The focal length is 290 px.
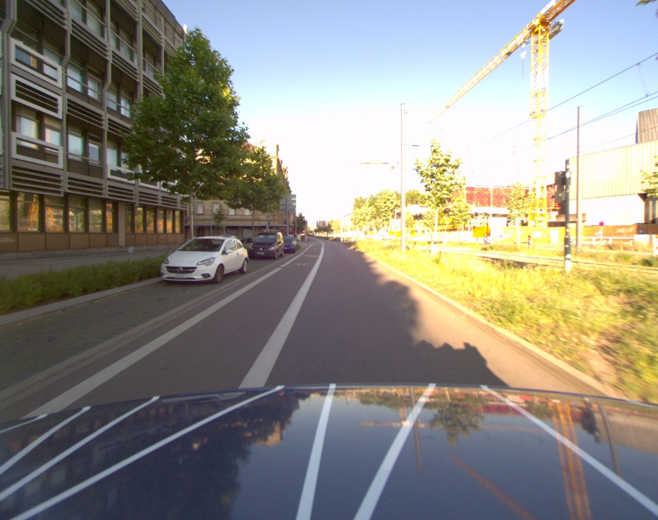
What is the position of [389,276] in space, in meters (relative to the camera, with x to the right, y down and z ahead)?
(2.36, 0.60, 11.36)

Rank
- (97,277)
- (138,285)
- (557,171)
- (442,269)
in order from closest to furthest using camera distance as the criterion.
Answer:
(97,277), (138,285), (442,269), (557,171)

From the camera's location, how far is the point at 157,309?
22.4 feet

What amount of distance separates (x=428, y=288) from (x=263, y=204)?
17.3 m

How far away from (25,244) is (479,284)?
1979cm

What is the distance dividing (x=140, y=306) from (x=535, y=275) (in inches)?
425

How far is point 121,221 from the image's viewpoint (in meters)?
20.1

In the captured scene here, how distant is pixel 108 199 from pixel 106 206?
7.27 ft

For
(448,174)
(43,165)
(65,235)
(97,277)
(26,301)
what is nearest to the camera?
(26,301)

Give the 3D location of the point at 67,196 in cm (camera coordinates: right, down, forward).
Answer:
(-1433, -353, 1620)

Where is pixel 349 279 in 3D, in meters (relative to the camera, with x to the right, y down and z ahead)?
(0.79, 0.69, 10.90)

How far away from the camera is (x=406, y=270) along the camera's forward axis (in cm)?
1177

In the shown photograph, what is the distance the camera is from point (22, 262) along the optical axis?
47.0ft

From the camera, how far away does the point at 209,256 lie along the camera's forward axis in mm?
9372

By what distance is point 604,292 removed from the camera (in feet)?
22.2

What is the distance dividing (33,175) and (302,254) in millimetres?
16663

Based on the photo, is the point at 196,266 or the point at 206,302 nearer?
the point at 206,302

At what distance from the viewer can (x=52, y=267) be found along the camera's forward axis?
13.1 metres

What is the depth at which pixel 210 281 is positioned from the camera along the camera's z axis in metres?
8.96

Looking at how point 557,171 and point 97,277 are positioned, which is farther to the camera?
point 557,171

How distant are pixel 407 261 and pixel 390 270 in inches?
107

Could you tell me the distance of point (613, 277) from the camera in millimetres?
6958

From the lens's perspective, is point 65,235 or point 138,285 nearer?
point 138,285
